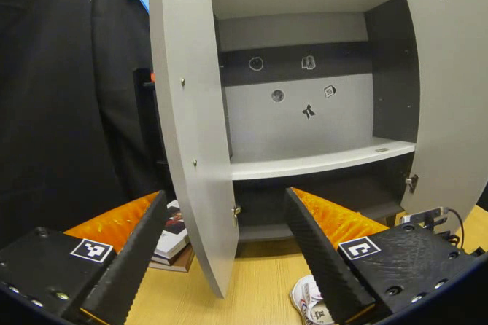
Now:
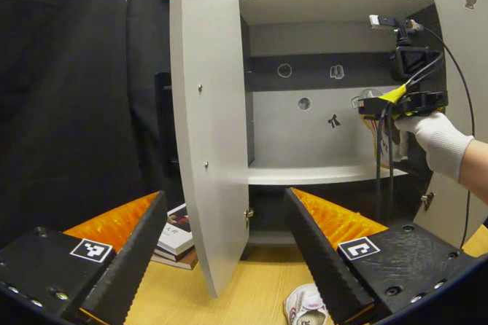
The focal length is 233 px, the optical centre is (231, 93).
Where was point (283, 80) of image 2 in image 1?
[255, 73]
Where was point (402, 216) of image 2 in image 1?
[387, 201]
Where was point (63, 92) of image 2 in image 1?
[32, 99]
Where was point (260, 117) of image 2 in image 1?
[235, 112]
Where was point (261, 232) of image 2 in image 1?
[250, 227]
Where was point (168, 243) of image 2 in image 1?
[160, 246]
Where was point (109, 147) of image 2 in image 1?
[84, 153]
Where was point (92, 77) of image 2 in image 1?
[60, 81]
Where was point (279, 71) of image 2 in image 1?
[251, 64]
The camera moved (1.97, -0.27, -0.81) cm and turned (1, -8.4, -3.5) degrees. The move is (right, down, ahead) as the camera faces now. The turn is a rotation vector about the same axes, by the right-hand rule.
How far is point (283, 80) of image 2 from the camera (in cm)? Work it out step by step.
Same point in image 1: (255, 73)
Lens distortion: small
With the camera's turn undone = (255, 73) rotated by (-1, 8.4, 3.5) degrees = (291, 79)
Disparity in x = 291 - 283 = 8 px, too small to triangulate
Depth by eye ≈ 64.7 cm
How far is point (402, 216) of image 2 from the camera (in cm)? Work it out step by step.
Same point in image 1: (387, 201)
Lens distortion: too large to triangulate
Depth by eye ≈ 40.7 cm
